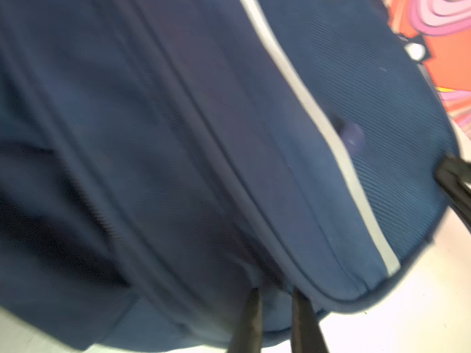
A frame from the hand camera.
### Gripper needs to go left or right to reach the backpack at (x=119, y=83)?
I'm going with left.

### How far vertically does the backpack at (x=119, y=83) sit from the gripper's forward line, in the gripper's own frame (mm)?
About 79 mm up.

### Determine the axial distance between the fingertips and the backpack at (x=119, y=83). Measure in mm.
Still 16 mm.

